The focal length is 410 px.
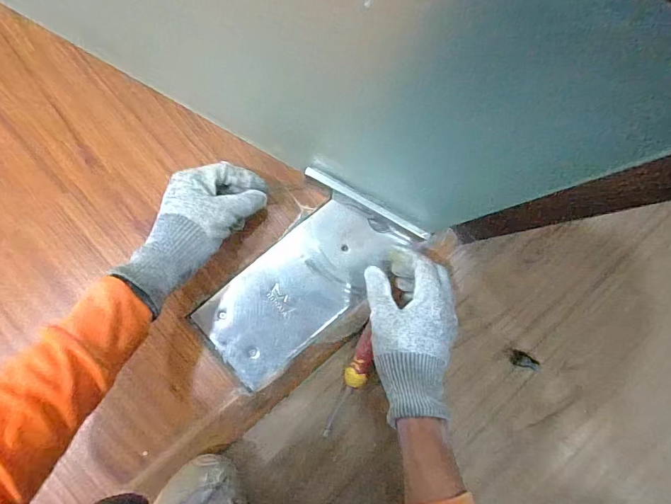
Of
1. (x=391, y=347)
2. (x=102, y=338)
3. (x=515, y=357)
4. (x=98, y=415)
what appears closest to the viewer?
(x=102, y=338)

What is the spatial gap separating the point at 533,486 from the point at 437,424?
259 millimetres

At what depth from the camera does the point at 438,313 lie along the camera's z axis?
1.327ft

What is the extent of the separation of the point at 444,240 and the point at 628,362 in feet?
1.03

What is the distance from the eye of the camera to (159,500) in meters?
0.45

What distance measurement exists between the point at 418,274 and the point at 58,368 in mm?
323

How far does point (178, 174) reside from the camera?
1.355 feet

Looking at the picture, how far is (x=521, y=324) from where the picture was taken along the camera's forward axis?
1.810 feet

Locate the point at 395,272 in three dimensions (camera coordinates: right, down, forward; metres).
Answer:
(0.070, 0.024, 0.479)

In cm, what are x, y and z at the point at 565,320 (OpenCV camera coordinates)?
(31.9, 9.5, 56.8)

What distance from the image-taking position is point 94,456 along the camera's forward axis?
46.2 cm

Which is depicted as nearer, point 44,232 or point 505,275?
point 44,232

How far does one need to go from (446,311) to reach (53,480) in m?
0.46

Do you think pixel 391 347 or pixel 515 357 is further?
pixel 515 357

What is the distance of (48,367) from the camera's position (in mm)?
299

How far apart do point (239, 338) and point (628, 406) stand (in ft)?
1.73

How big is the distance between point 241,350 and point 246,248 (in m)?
0.12

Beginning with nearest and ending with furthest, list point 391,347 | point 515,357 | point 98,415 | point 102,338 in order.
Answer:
point 102,338, point 391,347, point 98,415, point 515,357

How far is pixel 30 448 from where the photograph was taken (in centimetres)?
28.7

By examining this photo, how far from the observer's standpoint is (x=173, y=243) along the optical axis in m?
0.37

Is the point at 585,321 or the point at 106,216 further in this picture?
the point at 585,321

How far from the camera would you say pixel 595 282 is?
580 mm

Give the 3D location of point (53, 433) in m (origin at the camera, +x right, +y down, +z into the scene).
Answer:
(-0.206, 0.133, 0.300)
